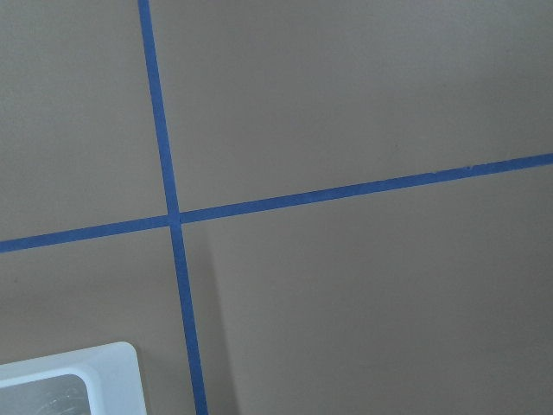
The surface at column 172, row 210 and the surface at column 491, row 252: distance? The vector from the surface at column 172, row 210 to the surface at column 491, row 252 has a length of 28.1 cm.
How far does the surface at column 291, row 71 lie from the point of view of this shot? The surface at column 291, row 71 sits 35.9 cm from the camera.
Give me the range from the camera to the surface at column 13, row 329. The distance from the camera to the surface at column 13, row 329 comes out to 34.3 cm.
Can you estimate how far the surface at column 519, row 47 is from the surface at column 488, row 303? The estimated distance from the surface at column 519, row 47 to the surface at column 488, row 303 is 23.2 cm.
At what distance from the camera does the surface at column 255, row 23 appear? Seen from the camera, the surface at column 255, row 23 lies at a depth of 36.1 cm.
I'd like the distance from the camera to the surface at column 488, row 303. The surface at column 488, row 303 is at a depth of 35.0 cm.
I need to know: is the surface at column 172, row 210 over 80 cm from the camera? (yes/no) No.
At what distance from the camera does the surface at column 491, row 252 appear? Along the camera's viewing axis, the surface at column 491, row 252 is 35.2 cm out.
